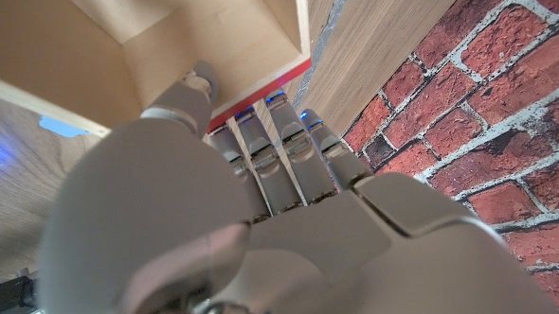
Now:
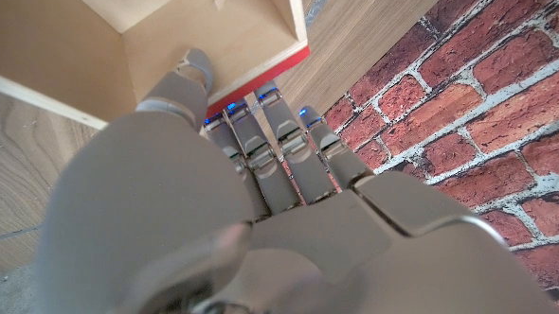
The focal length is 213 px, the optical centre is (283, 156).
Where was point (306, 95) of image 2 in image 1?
[359, 68]
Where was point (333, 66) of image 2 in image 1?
[392, 23]
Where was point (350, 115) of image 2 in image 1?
[418, 82]
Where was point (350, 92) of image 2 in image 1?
[416, 52]
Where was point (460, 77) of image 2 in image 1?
out of view
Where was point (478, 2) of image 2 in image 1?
out of view
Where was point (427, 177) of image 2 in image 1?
[557, 148]
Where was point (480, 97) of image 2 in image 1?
out of view
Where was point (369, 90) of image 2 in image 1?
[446, 43]
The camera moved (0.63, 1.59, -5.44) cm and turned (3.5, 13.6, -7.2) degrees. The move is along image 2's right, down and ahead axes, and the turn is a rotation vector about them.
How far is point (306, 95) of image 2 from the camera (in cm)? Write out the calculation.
Match in image 1: (359, 68)
Lens distortion: small, but non-square pixels can throw off triangulation
Depth: about 45.1 cm
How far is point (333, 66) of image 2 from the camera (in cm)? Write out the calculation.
Match in image 1: (392, 23)
Lens distortion: small, but non-square pixels can throw off triangulation
Depth: about 40.5 cm
